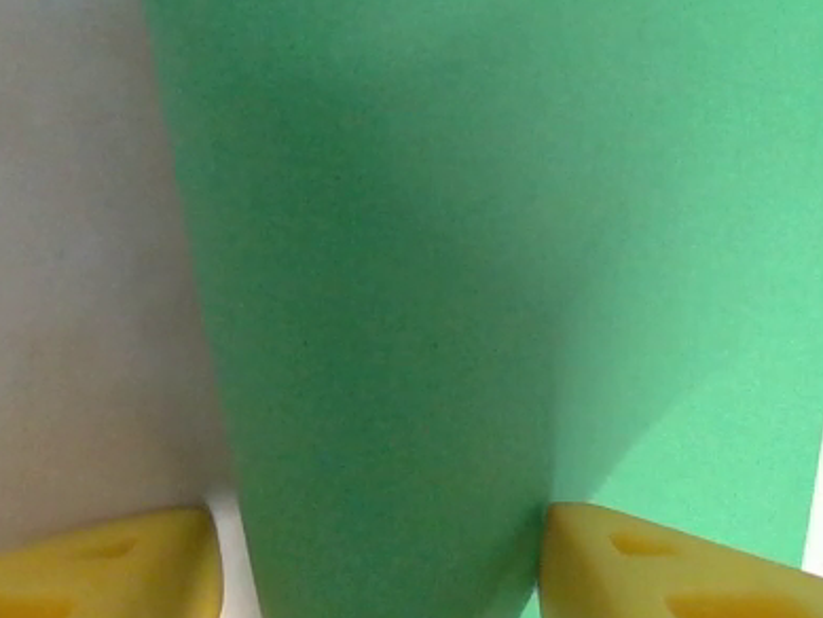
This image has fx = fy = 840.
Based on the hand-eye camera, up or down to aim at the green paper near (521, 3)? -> up
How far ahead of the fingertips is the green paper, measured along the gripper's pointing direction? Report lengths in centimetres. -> 1.0 cm
